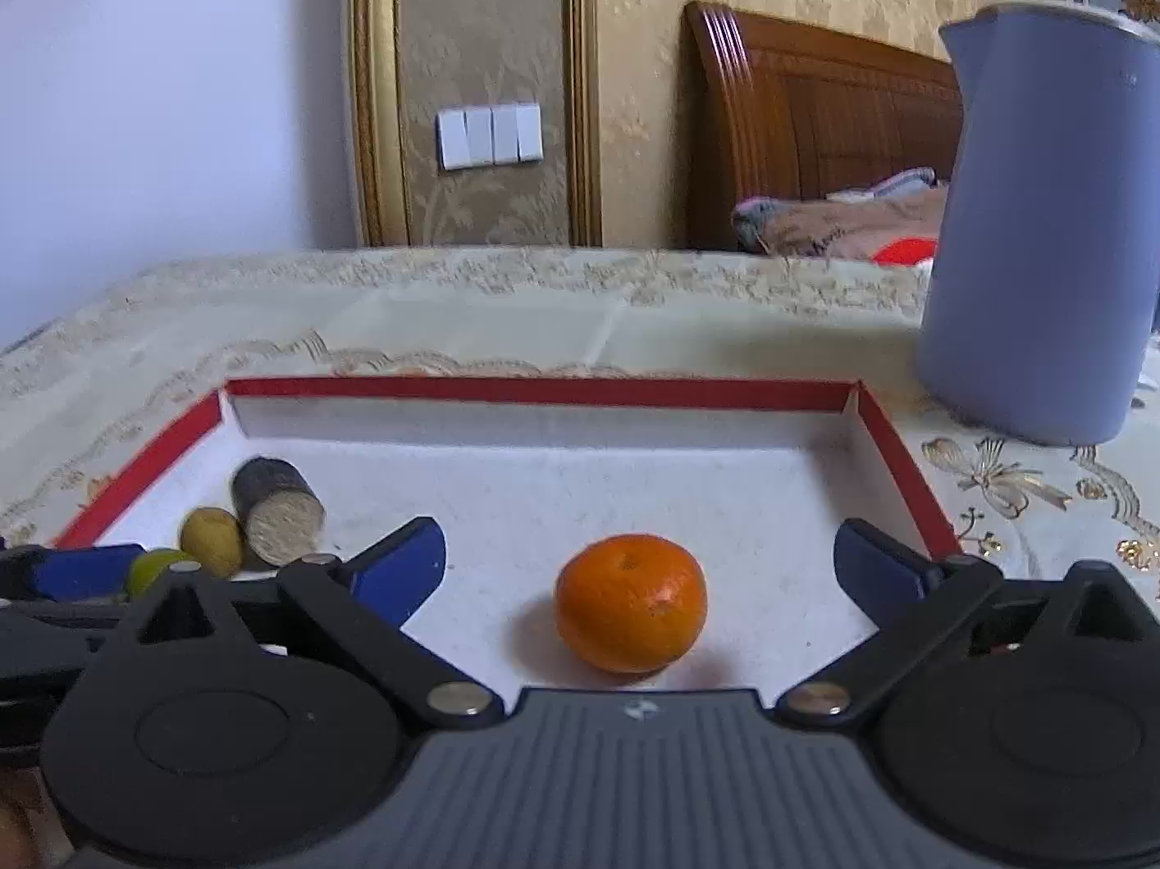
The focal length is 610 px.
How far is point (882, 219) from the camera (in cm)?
109.5
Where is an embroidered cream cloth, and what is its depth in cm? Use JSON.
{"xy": [111, 370], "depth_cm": 35.8}
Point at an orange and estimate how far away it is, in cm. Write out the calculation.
Location: (631, 597)
Opposite edges: (554, 603), (706, 603)
Size in the image = 706 − 554 = 152 px
Physical size ≈ 4.3 cm
Distance from the camera = focal length × physical size ÷ size in the image = 610 × 4.3 ÷ 152 = 17.3 cm
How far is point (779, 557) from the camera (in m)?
0.213
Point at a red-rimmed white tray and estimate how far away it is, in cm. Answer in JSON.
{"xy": [526, 470], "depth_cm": 26.2}
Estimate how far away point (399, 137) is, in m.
0.830
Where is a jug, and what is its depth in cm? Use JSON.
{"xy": [1046, 300], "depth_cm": 26.1}
